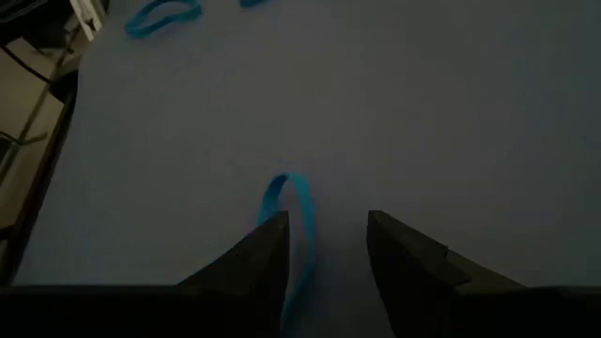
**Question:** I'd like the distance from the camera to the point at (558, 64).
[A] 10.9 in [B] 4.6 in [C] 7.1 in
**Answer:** B

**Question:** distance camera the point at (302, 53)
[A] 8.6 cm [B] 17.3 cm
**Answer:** B

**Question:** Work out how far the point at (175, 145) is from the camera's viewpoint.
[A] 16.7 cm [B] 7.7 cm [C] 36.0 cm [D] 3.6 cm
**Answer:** A

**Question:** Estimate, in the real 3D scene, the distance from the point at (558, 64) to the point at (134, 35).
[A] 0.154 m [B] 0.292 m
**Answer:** B

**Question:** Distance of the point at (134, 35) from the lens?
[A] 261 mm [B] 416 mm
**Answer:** A

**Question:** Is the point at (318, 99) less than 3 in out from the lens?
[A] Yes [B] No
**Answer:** B

